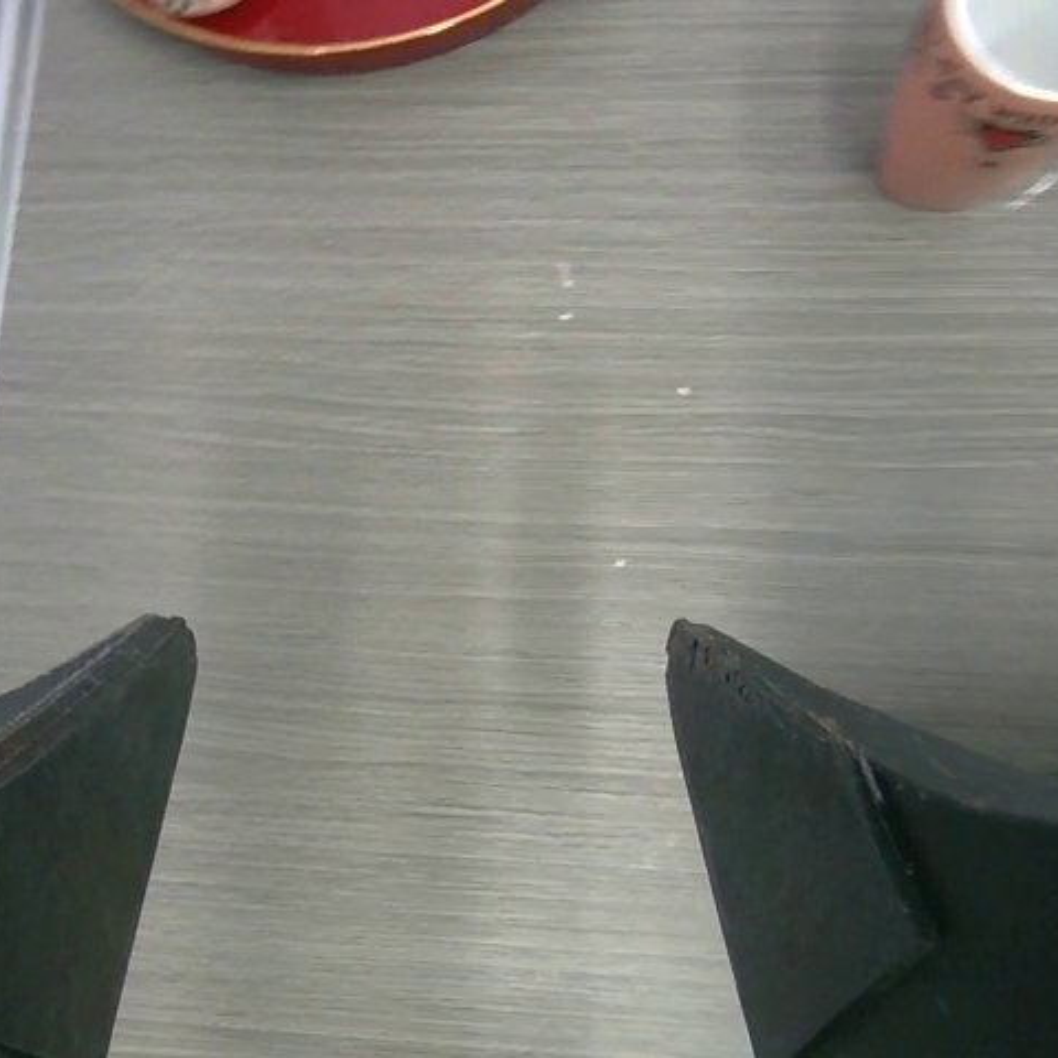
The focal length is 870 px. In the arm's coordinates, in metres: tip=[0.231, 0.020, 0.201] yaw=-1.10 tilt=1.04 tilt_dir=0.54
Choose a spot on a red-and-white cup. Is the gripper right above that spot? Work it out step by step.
Red-and-white cup: pixel (1008, 91)
Spot straight below the gripper: (483, 658)
Error right in the image: about 0.163 m
Error up in the image: about 0.165 m
Image right, in the arm's axes = (cos(yaw), sin(yaw)) = (cos(-1.10), sin(-1.10)) = (0.454, -0.891)
Image up, in the arm's axes = (-sin(yaw), cos(yaw)) = (0.891, 0.454)
Move = error right * image right + error up * image up = 0.163 * (0.454, -0.891) + 0.165 * (0.891, 0.454) = (0.221, -0.070) m
New position = tip + move = (0.231, 0.020) + (0.221, -0.070) = (0.452, -0.050) m
Length of the move = sqrt(0.221^2 + (-0.070)^2) = 0.232 m
Lined up (within 0.02 m)? 0.232 >= 0.02, so no
